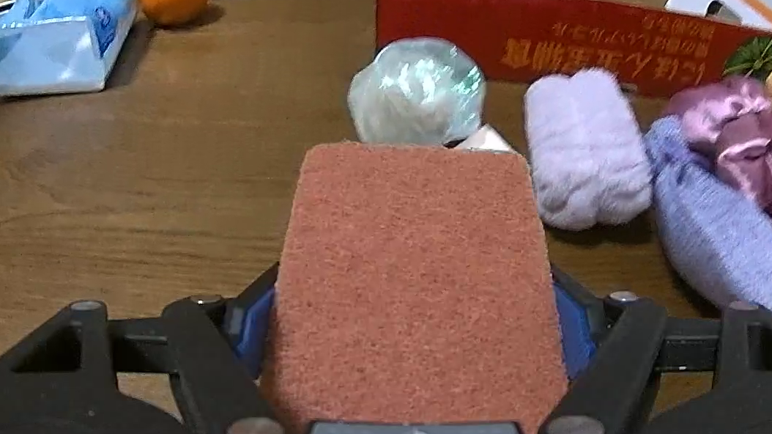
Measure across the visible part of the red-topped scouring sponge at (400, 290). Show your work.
Actual size ≈ 7.1 cm
Edges: (273, 284), (577, 299)
Apparent size = √((577 − 273)² + (299 − 284)²) = 304 px
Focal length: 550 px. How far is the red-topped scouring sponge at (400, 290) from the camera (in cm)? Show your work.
Distance from the camera = focal length × actual size / apparent size = 550 × 7.1 / 304 = 12.8 cm
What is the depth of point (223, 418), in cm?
6.3
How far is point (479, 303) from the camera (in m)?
0.12
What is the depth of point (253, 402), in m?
0.07
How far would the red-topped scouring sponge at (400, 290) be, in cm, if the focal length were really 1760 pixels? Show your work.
Distance from the camera = focal length × actual size / apparent size = 1760 × 7.1 / 304 = 41.1 cm
